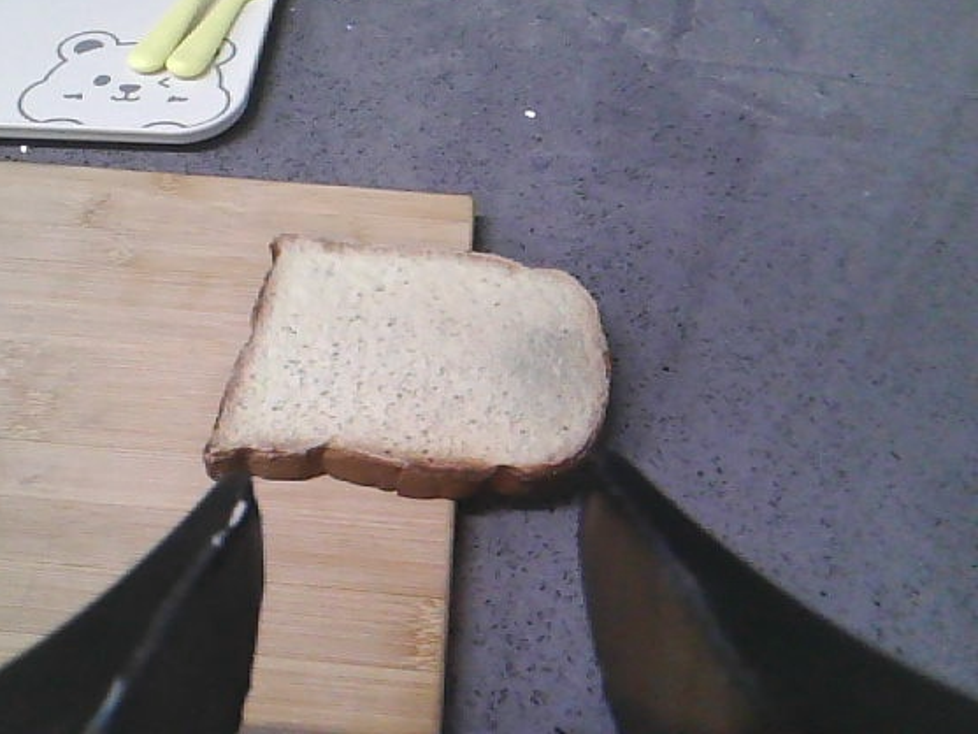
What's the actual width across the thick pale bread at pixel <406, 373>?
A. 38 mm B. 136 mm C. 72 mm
B
